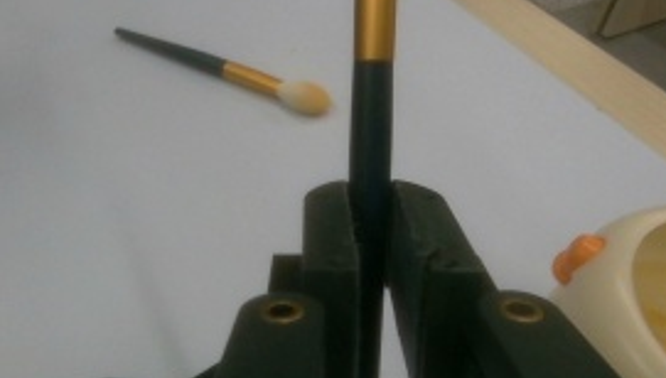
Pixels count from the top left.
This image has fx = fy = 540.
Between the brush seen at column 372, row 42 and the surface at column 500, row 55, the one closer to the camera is the brush seen at column 372, row 42.
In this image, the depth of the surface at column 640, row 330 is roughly sixteen centimetres.
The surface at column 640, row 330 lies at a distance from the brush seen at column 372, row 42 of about thirteen centimetres.
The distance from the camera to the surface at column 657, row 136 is forty centimetres.
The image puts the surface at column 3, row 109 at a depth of thirty-five centimetres.
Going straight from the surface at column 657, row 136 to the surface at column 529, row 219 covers sixteen centimetres.
